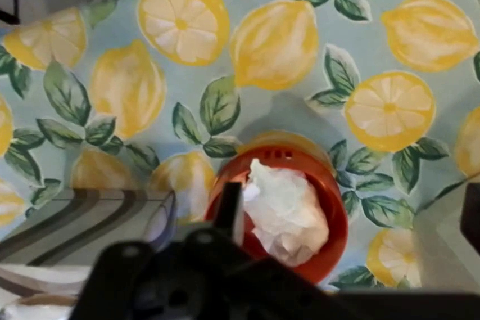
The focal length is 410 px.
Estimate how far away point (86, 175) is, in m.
0.40
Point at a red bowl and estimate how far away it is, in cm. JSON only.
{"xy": [284, 156], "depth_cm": 33.7}
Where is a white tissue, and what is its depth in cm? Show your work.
Position in the image: (282, 207)
Endpoints: (252, 221), (316, 197)
Apparent size = √((316 − 252)² + (221 − 197)²) = 68 px
Actual size ≈ 6.0 cm
Distance from the camera = focal length × actual size ÷ apparent size = 410 × 6.0 ÷ 68 = 36.2 cm
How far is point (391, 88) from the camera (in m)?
0.37
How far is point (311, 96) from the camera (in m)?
0.37
